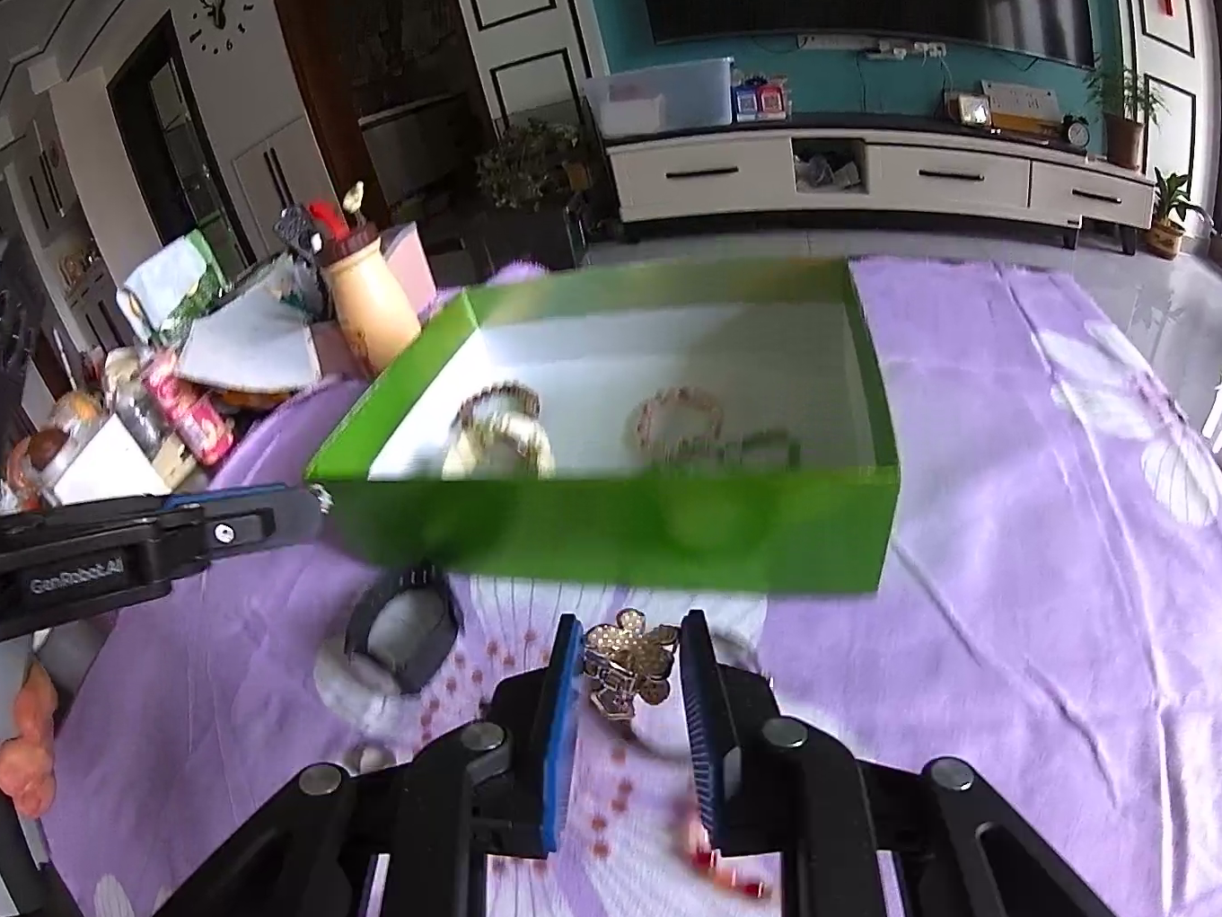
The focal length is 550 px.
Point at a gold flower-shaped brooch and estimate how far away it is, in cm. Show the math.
Pixel: (629, 658)
Endpoints: (618, 725), (637, 608)
Size in the image = sqrt((637 - 618)**2 + (725 - 608)**2) = 119 px
Actual size ~ 2.9 cm
Distance from the camera = focal length * actual size / size in the image = 550 * 2.9 / 119 = 13.4 cm
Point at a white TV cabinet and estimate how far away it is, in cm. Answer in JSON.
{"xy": [875, 171], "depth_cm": 144.4}
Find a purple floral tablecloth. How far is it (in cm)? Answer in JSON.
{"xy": [1049, 622], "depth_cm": 18.9}
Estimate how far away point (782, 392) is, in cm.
33.4
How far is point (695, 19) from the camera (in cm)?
138.2
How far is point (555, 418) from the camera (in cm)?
36.3
